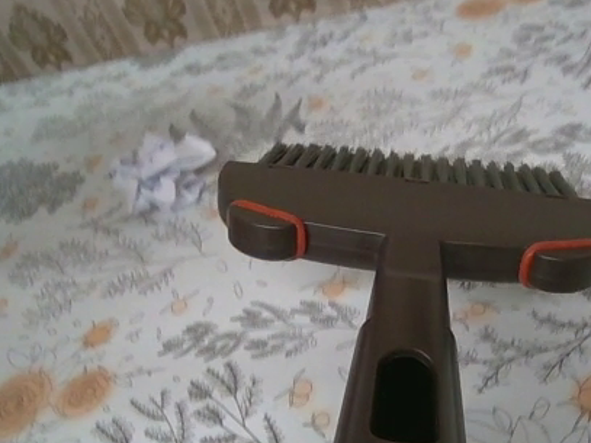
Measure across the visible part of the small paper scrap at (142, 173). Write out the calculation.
True span ≈ 5.4 cm
Edge pixels: (109, 173), (196, 173)
Apparent span = 196 − 109 = 87 px
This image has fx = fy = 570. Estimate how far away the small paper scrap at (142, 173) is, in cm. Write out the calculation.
Distance from the camera = focal length × true span ÷ apparent span = 570 × 5.4 ÷ 87 = 35.4 cm
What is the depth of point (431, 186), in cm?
20.0
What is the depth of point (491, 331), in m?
0.259
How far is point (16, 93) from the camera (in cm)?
57.3
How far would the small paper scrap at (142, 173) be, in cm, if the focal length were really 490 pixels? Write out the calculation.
Distance from the camera = focal length × true span ÷ apparent span = 490 × 5.4 ÷ 87 = 30.4 cm
